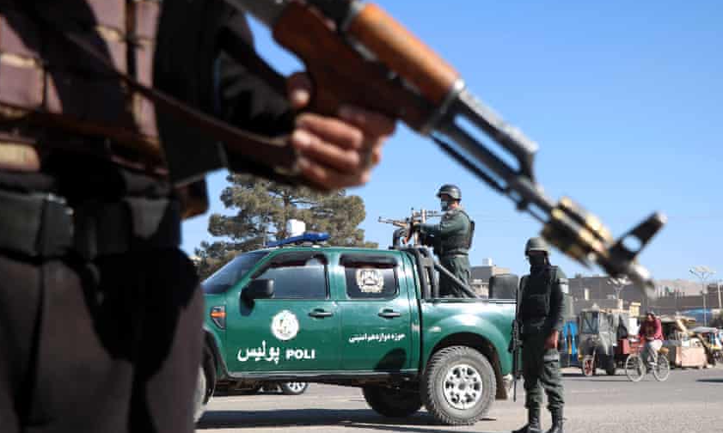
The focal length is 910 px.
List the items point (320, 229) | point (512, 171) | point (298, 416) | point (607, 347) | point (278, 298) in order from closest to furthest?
point (512, 171), point (278, 298), point (298, 416), point (607, 347), point (320, 229)

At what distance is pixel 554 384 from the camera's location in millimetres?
8735

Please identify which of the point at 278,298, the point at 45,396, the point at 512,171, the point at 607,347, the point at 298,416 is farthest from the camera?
the point at 607,347

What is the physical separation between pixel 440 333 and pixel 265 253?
80.8 inches

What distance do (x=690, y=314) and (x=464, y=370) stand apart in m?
65.9

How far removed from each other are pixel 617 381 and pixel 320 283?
1559 cm

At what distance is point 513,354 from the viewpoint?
33.0 ft

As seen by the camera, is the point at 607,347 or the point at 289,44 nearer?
the point at 289,44

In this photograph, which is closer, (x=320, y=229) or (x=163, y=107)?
(x=163, y=107)

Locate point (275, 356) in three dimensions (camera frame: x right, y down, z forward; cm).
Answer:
(-86, 141, 918)

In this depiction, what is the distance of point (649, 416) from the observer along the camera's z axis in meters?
11.2

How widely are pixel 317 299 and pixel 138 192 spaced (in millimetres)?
7905

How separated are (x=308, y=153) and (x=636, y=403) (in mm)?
13353

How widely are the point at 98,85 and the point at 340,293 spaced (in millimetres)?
8047

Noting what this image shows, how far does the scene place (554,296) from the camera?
906 centimetres

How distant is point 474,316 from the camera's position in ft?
32.7

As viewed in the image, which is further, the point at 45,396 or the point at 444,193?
the point at 444,193

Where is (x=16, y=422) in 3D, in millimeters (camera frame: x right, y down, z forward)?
(-554, 331, 1471)

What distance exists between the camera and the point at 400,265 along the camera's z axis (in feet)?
33.2

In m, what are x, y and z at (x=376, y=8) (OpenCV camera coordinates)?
(0.03, -0.36, 1.60)

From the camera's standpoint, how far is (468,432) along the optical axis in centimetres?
923

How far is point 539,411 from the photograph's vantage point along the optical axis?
8906 millimetres

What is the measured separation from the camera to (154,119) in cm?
171
